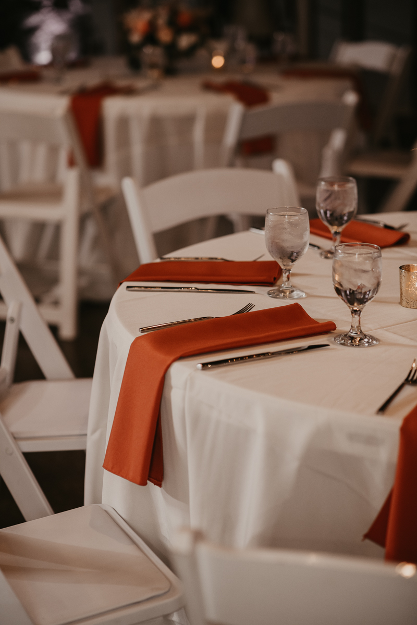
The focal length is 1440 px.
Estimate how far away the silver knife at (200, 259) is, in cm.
279.5
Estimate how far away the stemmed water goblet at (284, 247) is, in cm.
251.9
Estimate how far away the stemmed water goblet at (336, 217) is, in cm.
276.9
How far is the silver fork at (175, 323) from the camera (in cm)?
242.6
